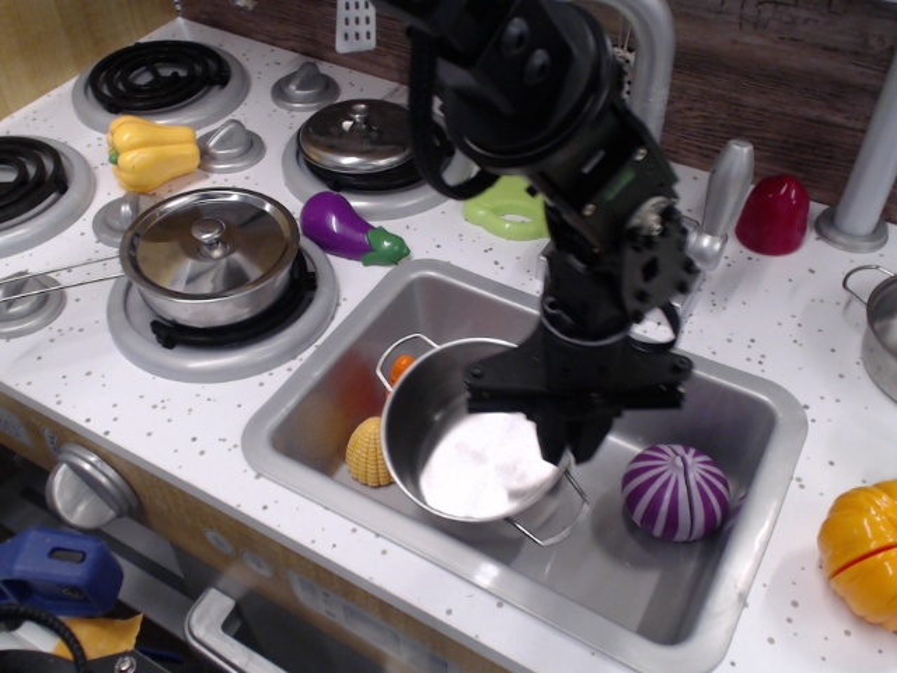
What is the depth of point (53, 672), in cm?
26.1
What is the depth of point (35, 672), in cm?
26.1
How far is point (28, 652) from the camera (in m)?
0.265
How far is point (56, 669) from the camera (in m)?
0.262
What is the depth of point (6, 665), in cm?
26.3
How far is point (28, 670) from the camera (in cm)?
26.1
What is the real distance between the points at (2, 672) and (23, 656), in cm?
0.7
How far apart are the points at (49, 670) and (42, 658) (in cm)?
0.5
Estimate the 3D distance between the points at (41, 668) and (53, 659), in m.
0.004
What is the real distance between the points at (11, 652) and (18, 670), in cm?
0.7
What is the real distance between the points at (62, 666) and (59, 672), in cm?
0.2
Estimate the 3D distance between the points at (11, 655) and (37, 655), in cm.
0.8
